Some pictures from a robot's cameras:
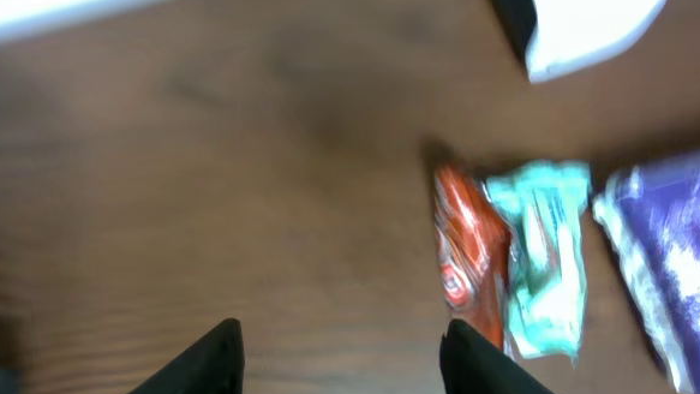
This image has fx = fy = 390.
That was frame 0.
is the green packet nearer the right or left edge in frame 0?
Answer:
Right.
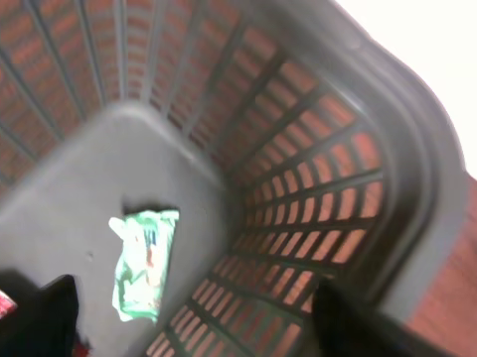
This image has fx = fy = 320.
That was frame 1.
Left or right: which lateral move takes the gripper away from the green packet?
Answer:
Right.
